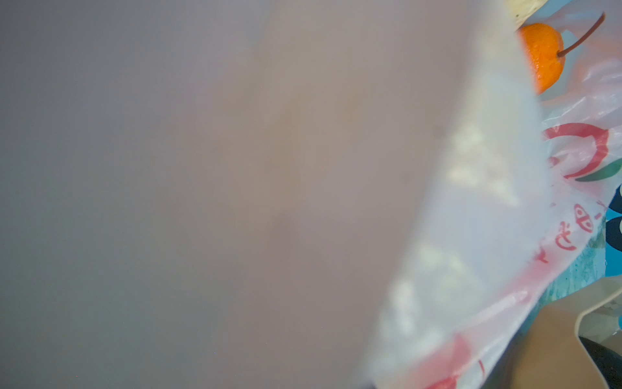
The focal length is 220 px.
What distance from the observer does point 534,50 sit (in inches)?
6.49

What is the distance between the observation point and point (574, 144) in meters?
0.17
